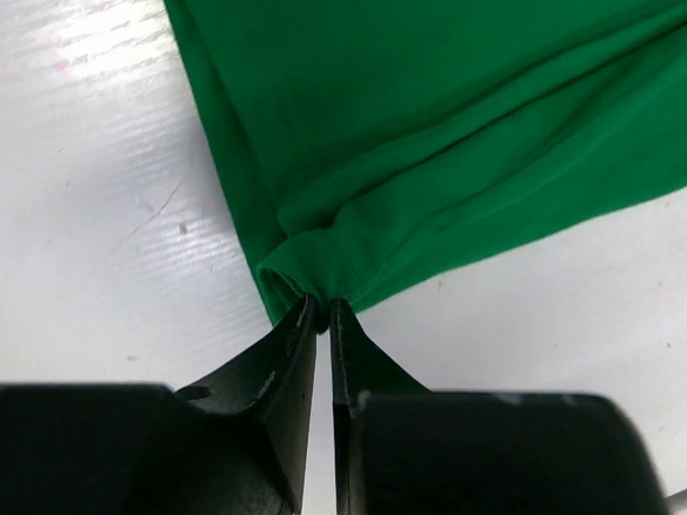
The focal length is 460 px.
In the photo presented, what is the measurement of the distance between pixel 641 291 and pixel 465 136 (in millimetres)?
144

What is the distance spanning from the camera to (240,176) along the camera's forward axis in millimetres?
168

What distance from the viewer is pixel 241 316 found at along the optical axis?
0.654ft

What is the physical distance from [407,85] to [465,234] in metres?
0.067

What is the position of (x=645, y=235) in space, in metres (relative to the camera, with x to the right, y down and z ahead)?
(0.148, -0.011, 0.224)

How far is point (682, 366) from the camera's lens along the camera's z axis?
280 mm

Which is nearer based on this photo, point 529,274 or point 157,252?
point 157,252

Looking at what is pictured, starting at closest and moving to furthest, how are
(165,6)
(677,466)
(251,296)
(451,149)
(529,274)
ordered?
(165,6) → (451,149) → (251,296) → (529,274) → (677,466)

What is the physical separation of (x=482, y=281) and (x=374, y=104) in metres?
0.100

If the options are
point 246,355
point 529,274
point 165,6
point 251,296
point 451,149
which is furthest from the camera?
point 529,274

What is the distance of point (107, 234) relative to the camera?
6.70 inches

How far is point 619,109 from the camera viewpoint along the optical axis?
17.5cm

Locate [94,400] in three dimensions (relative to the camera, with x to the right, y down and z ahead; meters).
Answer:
(-0.018, 0.010, 0.033)

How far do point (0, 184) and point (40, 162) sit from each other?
0.016m

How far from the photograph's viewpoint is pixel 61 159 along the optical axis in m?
0.155

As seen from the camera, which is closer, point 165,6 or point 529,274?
point 165,6

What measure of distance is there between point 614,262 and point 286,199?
0.168m

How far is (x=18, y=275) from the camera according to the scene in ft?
0.559

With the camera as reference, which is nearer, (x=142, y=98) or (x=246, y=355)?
(x=246, y=355)

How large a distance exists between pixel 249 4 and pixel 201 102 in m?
0.035

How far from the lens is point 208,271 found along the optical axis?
0.609 ft

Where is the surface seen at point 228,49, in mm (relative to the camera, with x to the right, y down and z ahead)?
(-37, -67, 147)

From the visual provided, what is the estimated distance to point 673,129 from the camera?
0.191 m
